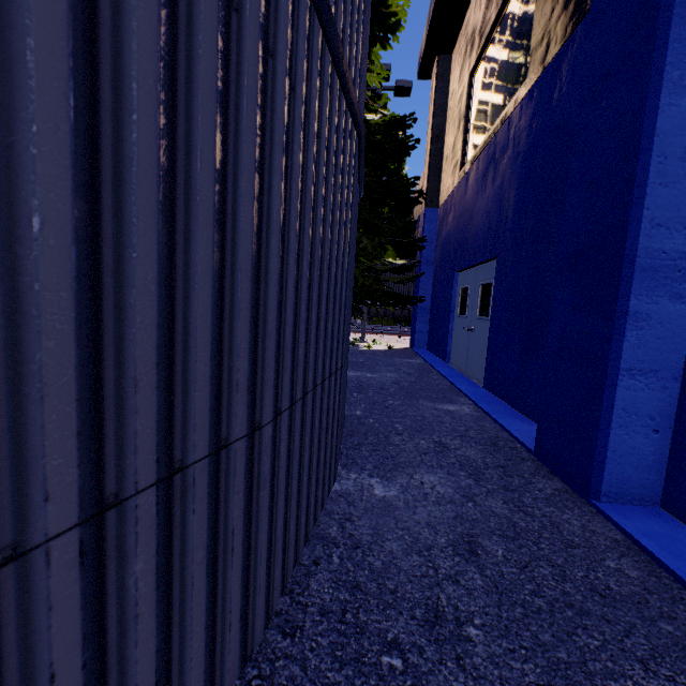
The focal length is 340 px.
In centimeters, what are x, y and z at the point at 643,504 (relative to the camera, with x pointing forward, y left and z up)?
(268, -235, -126)

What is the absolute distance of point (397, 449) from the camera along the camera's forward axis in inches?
141

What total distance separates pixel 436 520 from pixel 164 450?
2122mm

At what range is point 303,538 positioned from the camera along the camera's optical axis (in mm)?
2029

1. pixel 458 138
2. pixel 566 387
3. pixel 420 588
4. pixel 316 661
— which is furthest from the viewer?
pixel 458 138

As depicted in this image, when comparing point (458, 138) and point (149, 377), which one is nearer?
point (149, 377)

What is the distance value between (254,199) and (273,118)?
12.5 inches

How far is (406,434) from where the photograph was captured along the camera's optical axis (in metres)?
4.03

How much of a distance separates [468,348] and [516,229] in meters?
3.10

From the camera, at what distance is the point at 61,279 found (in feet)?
2.09

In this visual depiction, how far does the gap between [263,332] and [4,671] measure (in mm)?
953

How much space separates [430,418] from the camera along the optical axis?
4.69 meters

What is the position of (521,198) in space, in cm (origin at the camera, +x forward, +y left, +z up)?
(550, -286, 231)

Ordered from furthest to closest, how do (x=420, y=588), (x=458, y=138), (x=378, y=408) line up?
(x=458, y=138) → (x=378, y=408) → (x=420, y=588)

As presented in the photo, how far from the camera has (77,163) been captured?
0.64 metres

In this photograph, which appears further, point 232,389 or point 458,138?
point 458,138

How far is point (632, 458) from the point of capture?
2646 millimetres

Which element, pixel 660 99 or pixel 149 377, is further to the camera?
pixel 660 99

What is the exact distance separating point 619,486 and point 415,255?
81.7ft

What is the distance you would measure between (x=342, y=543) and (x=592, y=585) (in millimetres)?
1406

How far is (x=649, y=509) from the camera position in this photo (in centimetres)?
264

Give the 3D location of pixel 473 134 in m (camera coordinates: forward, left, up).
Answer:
(8.90, -3.38, 5.41)

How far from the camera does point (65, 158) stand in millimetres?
624
